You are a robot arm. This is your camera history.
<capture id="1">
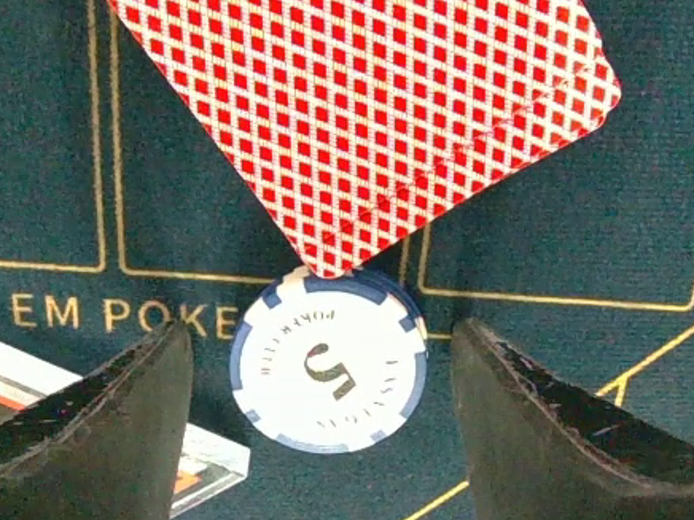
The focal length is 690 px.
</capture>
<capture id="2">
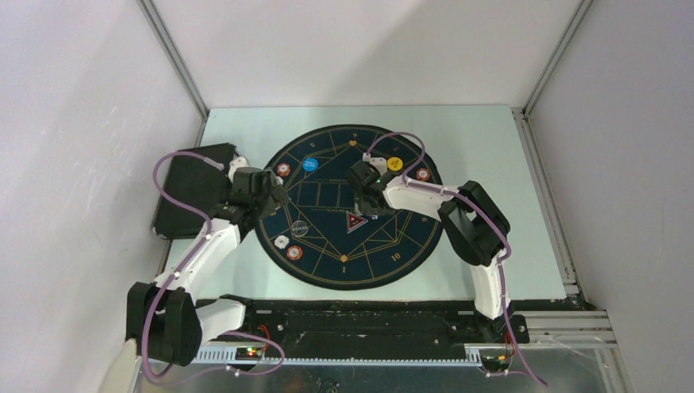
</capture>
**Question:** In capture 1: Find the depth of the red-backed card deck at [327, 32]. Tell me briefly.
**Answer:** Maybe 112 millimeters.

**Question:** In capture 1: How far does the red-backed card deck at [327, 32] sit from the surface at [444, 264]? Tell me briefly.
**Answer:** It comes to 55 millimeters.

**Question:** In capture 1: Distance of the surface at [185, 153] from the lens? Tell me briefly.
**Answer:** Estimated at 134 millimeters.

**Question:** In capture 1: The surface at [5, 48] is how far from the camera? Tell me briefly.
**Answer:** Looks like 126 millimeters.

